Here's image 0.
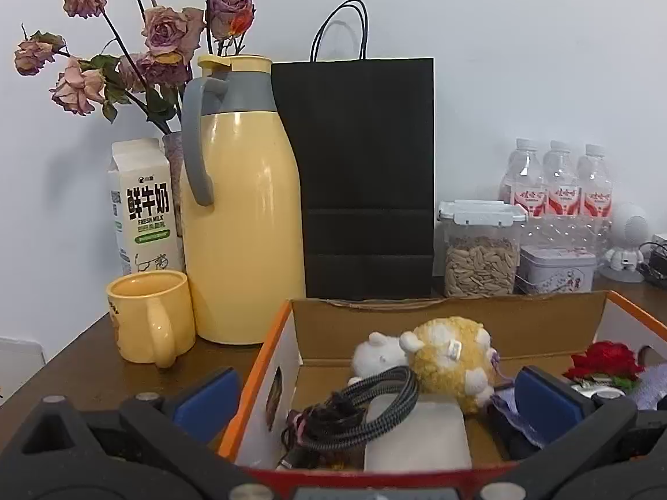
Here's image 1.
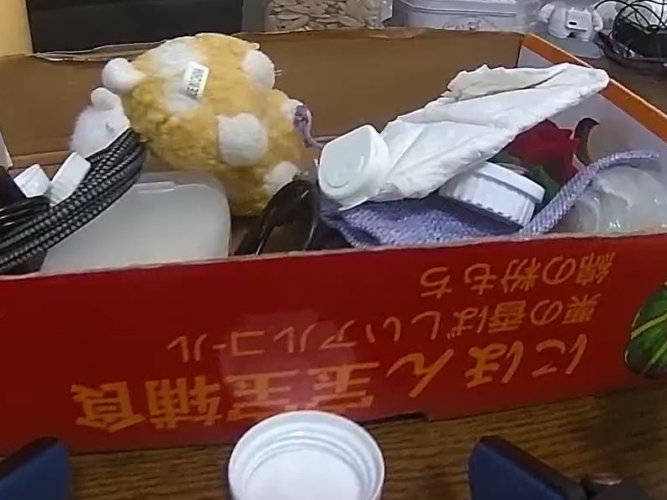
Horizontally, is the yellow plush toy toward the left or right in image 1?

left

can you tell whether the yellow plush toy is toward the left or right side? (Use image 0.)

right

